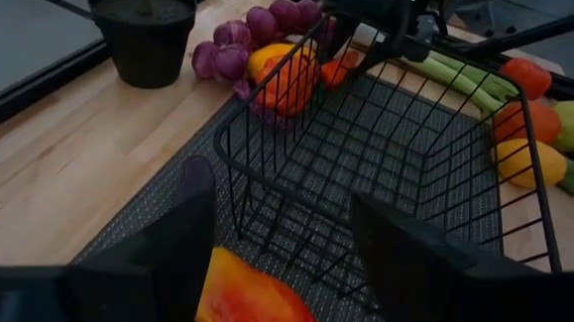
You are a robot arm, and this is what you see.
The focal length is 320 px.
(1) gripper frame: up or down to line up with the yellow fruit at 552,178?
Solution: Shift down.
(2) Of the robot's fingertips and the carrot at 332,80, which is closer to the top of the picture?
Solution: The carrot at 332,80 is nearer the top of the picture than the robot's fingertips.
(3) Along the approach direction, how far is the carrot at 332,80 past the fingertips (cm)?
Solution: Something like 36.4 centimetres.
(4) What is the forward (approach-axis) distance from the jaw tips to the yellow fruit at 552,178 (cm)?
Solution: Approx. 25.4 centimetres.
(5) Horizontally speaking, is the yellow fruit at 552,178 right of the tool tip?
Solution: Yes
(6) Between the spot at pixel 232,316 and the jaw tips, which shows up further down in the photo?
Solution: The spot at pixel 232,316 is further down in the photo.
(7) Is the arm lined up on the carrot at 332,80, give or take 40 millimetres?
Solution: No
